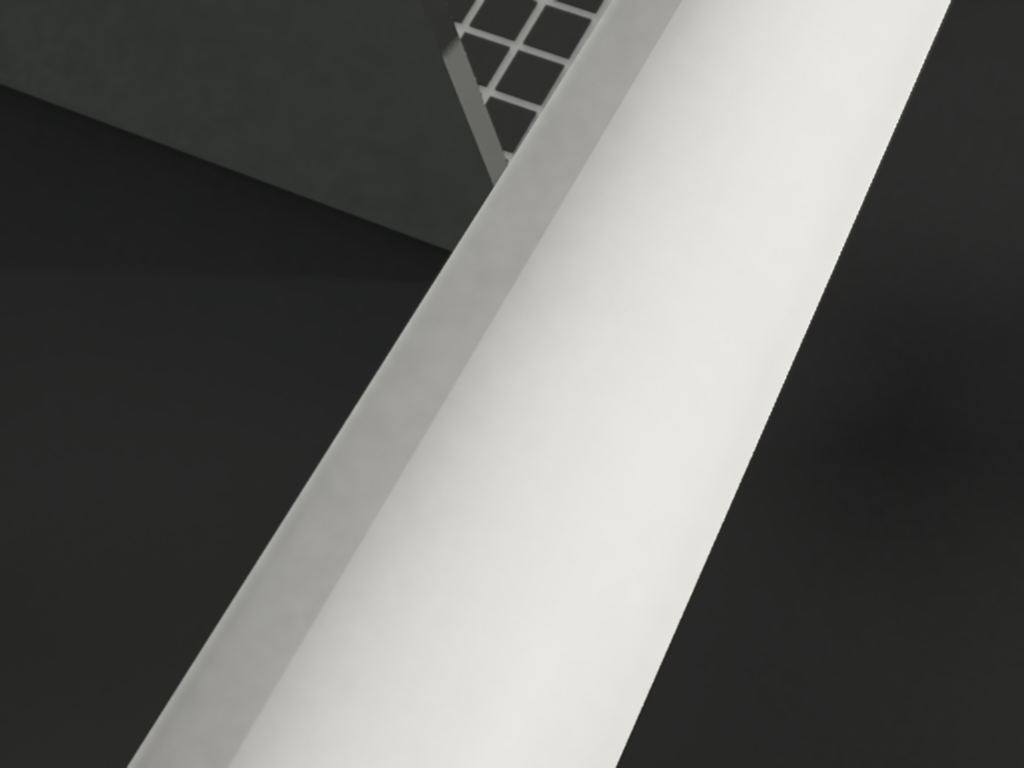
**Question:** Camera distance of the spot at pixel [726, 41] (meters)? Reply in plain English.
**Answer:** The range from the camera to the spot at pixel [726, 41] is 0.362 meters.

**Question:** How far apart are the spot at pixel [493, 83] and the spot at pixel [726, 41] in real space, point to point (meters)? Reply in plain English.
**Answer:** The spot at pixel [493, 83] and the spot at pixel [726, 41] sit about 0.321 meters from each other.

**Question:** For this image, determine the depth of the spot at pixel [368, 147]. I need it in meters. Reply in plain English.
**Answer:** Measured from the camera, the spot at pixel [368, 147] is 0.616 meters away.

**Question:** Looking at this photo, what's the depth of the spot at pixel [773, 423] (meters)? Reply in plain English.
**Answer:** Seen from the camera, the spot at pixel [773, 423] lies at a depth of 0.622 meters.

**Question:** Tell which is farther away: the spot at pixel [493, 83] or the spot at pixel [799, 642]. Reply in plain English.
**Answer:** Between the spot at pixel [493, 83] and the spot at pixel [799, 642], the object deeper in the scene is the spot at pixel [493, 83].

